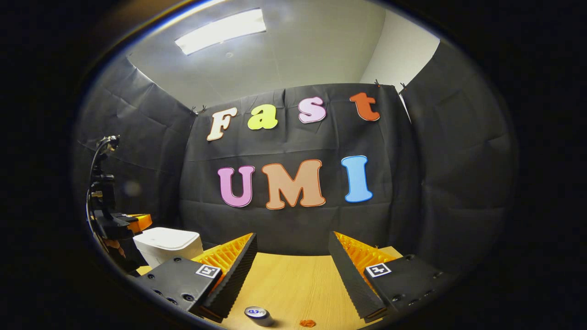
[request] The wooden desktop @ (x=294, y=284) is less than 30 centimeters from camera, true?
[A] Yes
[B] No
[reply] B
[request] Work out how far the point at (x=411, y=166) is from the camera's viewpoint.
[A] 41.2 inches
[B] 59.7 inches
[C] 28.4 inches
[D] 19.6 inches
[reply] C
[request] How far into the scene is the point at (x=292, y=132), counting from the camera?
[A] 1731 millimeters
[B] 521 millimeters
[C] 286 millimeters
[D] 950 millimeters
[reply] D
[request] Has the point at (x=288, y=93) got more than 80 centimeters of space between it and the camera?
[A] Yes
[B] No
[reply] A
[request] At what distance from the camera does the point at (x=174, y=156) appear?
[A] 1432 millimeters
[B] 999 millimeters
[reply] B
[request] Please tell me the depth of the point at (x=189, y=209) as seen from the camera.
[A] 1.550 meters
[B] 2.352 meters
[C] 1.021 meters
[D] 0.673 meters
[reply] C
